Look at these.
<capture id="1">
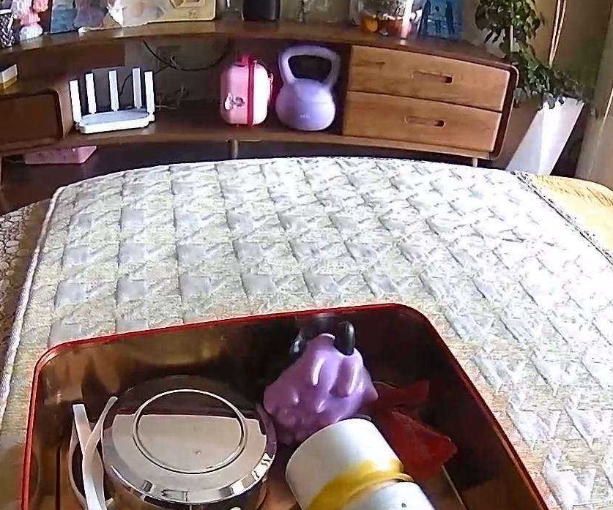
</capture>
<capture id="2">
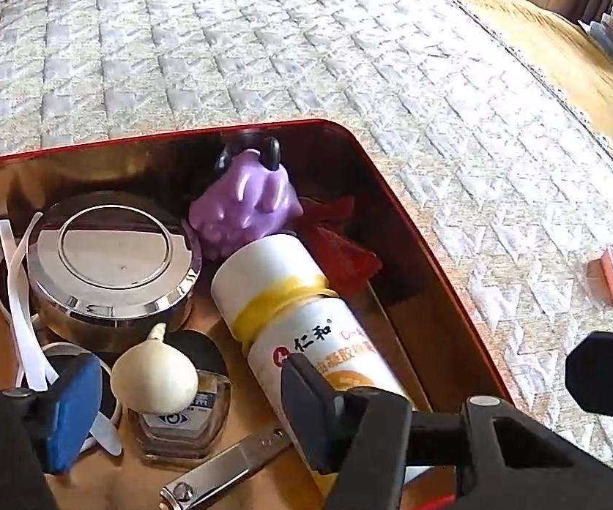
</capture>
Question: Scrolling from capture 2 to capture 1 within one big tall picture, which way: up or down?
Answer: up

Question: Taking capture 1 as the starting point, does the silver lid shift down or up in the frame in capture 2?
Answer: up

